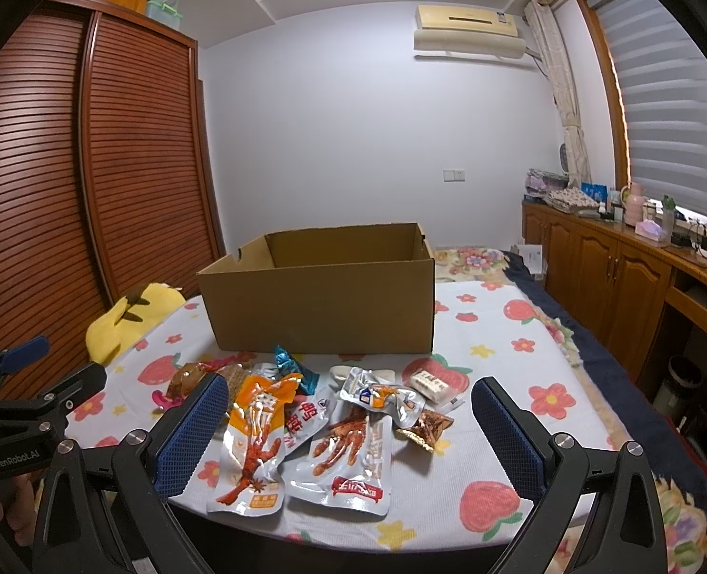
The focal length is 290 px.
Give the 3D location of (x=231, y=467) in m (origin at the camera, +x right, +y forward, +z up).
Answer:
(-0.105, 0.202, -0.156)

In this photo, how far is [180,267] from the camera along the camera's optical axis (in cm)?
110.5

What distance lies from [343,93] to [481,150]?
115.4cm

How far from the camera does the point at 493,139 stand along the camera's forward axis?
74.90 inches

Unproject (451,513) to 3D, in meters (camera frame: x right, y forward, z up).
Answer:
(0.072, 0.158, -0.165)

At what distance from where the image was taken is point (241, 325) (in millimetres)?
376

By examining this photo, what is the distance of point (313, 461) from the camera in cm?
20.4

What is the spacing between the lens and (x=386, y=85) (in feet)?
6.04

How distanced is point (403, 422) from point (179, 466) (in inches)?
8.40

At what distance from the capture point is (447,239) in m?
2.27

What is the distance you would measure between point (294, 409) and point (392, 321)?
0.500ft

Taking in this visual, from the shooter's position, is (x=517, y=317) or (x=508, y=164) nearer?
(x=517, y=317)

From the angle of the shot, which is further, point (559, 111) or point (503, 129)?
point (503, 129)

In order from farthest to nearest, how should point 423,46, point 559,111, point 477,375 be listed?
point 423,46
point 559,111
point 477,375

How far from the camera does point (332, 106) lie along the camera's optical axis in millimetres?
1945

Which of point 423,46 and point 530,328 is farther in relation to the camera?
point 423,46

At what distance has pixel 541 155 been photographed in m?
1.88

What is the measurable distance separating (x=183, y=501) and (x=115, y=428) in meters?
0.16

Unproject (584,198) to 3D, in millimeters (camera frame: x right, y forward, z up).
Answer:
(1506, 1402, 581)

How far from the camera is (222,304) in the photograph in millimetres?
366

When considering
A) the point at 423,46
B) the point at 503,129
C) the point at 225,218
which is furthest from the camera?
the point at 225,218

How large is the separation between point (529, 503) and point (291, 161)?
239.2 centimetres

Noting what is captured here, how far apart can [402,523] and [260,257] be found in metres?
0.49
